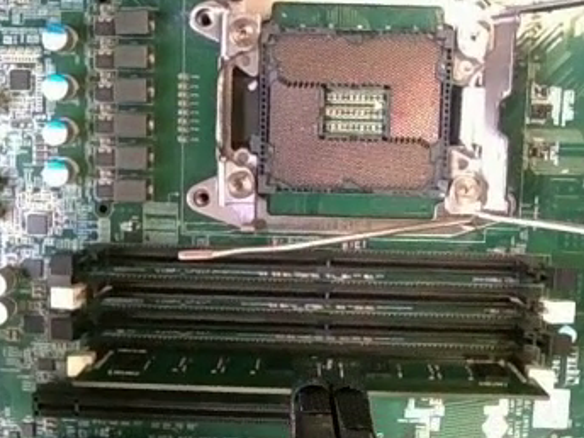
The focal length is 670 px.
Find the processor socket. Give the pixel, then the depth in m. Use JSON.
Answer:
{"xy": [355, 106], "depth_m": 0.208}

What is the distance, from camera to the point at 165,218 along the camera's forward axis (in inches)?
8.40

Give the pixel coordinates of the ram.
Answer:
(316, 376)

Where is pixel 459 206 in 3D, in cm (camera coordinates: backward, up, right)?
(-20.7, 0.4, 5.2)

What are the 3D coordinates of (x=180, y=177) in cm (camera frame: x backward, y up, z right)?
(-21.2, 1.3, -3.5)

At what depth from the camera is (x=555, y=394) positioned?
22.0cm

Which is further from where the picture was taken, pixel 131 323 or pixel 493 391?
pixel 131 323

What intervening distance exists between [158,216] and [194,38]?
57 mm

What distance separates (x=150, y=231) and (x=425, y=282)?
0.089 meters

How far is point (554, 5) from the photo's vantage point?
17.9cm

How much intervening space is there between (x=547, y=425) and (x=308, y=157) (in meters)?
0.118

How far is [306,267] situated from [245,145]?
0.043 meters

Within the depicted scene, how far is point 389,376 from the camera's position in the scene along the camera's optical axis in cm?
20.0

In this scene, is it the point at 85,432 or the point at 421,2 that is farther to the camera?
the point at 85,432

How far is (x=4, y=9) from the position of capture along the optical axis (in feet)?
0.676

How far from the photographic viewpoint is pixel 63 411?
0.214m

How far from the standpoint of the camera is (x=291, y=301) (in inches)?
8.42

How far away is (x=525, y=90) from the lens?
0.679 ft
